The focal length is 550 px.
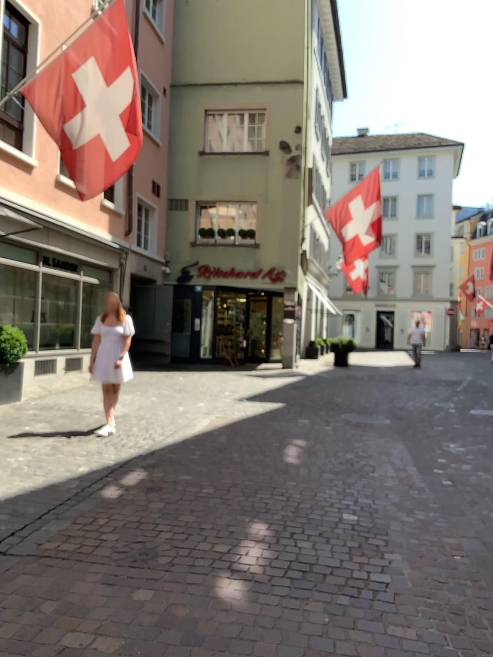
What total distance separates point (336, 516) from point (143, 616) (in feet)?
5.97

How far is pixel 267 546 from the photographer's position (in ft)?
11.0

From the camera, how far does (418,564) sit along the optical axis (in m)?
3.20

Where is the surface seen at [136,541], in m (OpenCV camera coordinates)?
(-0.68, 1.31, 3.35)

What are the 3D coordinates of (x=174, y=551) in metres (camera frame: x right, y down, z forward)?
(-0.43, 1.31, 3.21)

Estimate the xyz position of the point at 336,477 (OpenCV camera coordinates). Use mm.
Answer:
(788, 1339, 4883)

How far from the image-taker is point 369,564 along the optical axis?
10.3 ft

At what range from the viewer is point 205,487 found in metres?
4.47

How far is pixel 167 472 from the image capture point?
484 centimetres

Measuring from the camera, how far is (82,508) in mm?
3912

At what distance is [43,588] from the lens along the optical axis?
2748mm

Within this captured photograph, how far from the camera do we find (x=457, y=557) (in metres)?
3.37

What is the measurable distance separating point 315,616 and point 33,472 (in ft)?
9.86

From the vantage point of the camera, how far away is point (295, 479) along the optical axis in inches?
187
